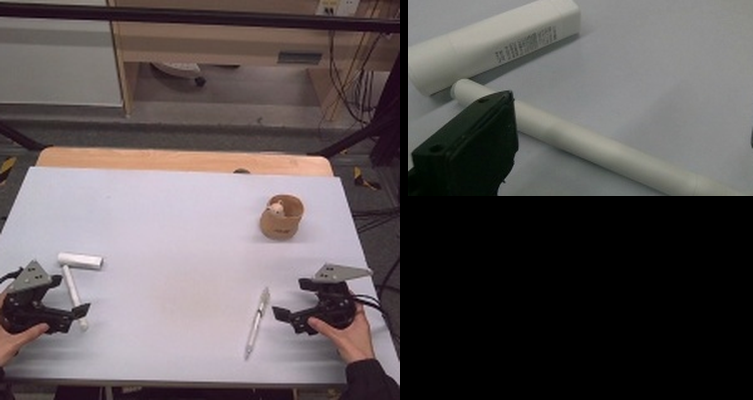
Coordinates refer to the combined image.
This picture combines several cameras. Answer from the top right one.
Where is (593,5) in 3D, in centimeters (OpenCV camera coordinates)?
(0.9, -6.2, 18.0)

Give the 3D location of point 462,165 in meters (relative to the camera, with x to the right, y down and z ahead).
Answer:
(-0.026, 0.015, 0.064)

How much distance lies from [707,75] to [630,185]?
0.08 metres

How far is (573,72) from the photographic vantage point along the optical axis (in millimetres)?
153

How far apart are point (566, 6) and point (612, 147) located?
0.267 feet

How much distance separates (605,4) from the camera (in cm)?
18.1

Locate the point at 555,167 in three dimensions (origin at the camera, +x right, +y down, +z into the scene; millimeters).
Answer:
(-11, 31, 127)

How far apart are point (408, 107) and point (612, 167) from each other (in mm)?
104

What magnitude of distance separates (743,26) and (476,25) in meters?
0.16

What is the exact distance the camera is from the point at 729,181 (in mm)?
121

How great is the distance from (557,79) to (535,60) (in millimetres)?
18

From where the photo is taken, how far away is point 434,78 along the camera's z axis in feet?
0.43

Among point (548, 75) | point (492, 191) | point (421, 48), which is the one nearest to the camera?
point (492, 191)

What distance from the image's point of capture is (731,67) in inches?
6.05

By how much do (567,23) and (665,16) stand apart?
0.07 m

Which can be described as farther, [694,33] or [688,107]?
[694,33]

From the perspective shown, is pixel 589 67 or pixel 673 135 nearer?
pixel 673 135

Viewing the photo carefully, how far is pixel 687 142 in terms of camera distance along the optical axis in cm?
13.1

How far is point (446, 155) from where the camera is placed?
0.06 m

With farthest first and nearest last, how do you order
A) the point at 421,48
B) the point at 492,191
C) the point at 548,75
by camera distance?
the point at 548,75, the point at 421,48, the point at 492,191

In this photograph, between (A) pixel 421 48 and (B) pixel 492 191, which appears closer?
(B) pixel 492 191

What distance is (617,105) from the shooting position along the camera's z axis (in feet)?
0.47

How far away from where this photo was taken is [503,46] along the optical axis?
0.14 meters
